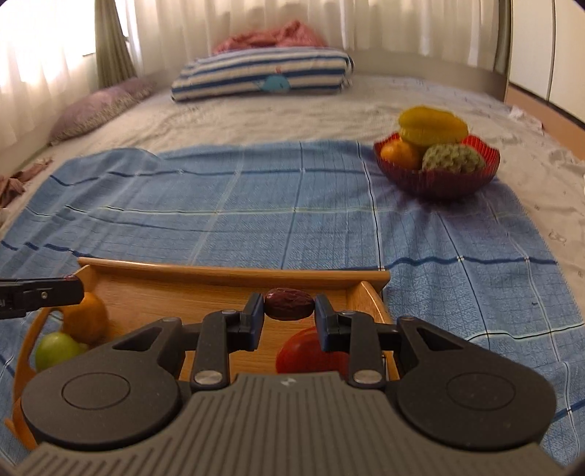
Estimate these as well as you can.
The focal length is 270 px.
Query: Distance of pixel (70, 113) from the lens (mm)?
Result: 907 mm
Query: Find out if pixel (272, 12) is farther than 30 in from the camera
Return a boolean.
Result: True
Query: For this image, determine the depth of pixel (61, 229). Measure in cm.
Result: 36 cm
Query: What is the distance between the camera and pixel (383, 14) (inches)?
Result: 40 in
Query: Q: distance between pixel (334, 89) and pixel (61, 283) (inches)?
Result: 37 in
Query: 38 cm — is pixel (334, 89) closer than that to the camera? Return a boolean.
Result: False
